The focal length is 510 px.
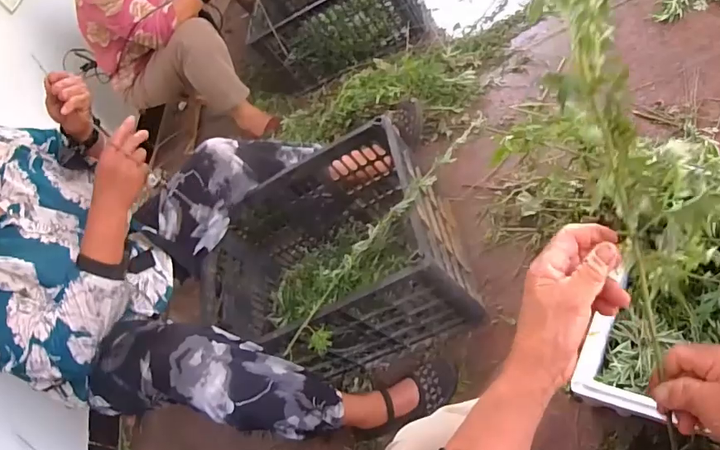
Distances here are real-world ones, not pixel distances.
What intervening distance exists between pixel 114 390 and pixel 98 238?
0.249m

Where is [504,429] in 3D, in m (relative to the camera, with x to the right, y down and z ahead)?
(0.100, 0.149, 0.337)

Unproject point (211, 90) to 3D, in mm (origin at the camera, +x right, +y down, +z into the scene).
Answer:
(-433, -376, 1373)

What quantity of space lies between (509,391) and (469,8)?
4.365 ft

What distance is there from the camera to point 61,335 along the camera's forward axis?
624 millimetres

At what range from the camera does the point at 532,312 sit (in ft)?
1.164

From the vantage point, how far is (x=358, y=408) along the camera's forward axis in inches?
33.10

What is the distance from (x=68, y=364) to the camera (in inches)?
24.97

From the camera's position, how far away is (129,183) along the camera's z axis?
2.247 ft

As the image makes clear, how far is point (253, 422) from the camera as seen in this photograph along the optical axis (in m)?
0.720

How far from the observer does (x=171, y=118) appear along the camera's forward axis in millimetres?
2029

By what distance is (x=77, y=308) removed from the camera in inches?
25.04

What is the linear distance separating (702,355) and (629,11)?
1114 millimetres

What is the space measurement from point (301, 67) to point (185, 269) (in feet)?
2.552

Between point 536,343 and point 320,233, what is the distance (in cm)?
85.0

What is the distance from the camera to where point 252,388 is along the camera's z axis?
70.7 cm

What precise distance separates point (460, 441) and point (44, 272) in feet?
2.146

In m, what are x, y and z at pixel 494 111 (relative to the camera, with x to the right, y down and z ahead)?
(0.317, -0.275, 1.174)
